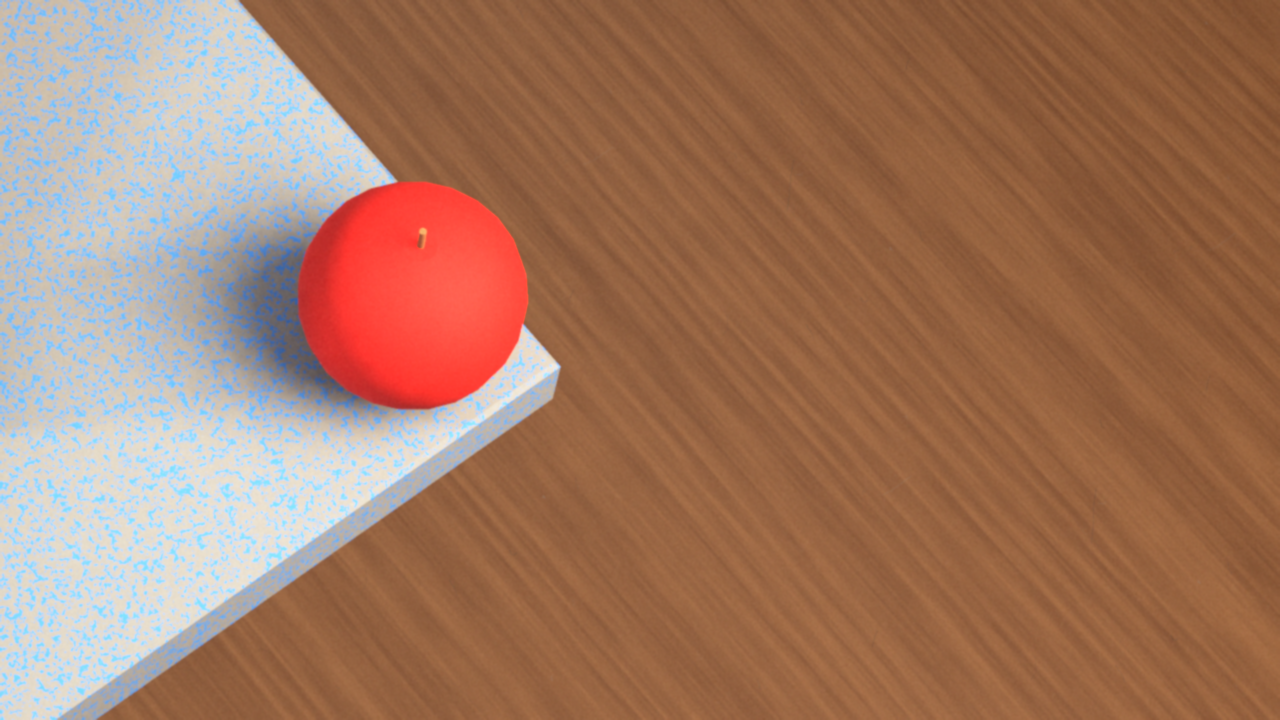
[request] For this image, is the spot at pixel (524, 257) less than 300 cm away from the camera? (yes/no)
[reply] Yes
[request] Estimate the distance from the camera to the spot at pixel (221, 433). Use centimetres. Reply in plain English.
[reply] That's 124 cm.
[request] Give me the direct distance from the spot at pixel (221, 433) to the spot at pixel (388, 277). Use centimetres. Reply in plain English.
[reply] I'd say 9 cm.
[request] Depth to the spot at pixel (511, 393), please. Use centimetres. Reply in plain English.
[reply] Roughly 127 cm.
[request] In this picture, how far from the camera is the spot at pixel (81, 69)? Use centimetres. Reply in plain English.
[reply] It's about 130 cm away.
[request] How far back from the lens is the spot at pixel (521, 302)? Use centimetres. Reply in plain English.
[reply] I'd estimate 123 cm.
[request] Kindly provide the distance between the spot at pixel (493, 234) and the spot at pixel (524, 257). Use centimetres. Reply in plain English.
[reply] About 115 cm, straight-line.
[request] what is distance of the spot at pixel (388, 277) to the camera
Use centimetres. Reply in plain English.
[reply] Estimated at 120 cm.
